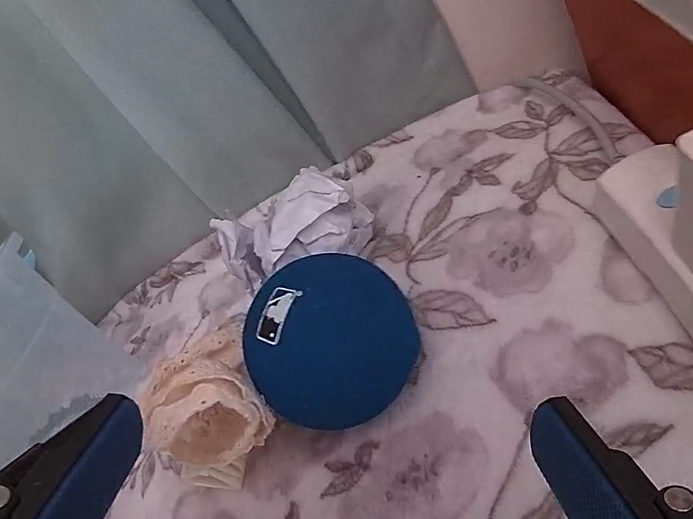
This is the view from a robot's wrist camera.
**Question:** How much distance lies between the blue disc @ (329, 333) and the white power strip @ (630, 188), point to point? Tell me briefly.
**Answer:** Somewhere around 14.6 cm.

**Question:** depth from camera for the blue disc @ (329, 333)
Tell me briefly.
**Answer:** Approximately 17.9 cm.

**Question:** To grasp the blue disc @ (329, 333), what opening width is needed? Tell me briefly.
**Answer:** Close to 7.3 cm.

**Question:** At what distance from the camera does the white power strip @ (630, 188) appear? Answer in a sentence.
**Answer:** It's about 17.5 cm away.

